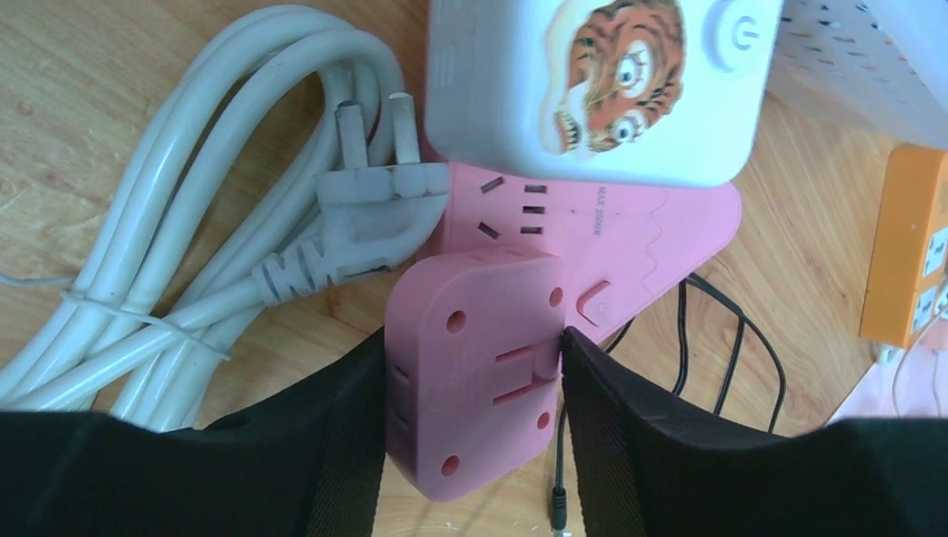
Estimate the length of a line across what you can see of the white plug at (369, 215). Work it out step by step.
True size ≈ 2.9 cm
Edges: (316, 188), (422, 243)
Size in pixels = sqrt((422 - 316)^2 + (243 - 188)^2) = 119 px
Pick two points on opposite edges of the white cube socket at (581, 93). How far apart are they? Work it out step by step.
True size ≈ 7.0 cm
Edges: (426, 93), (762, 93)
Size in pixels = 762 - 426 = 336 px
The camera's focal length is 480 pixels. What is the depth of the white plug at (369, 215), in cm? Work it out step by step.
Distance from the camera = focal length * true size / size in pixels = 480 * 2.9 / 119 = 11.7 cm
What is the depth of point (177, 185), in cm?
11.2
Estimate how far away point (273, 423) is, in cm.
7.4
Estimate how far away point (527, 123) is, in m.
0.079
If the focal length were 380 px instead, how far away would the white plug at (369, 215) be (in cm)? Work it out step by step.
Distance from the camera = focal length * true size / size in pixels = 380 * 2.9 / 119 = 9.3 cm
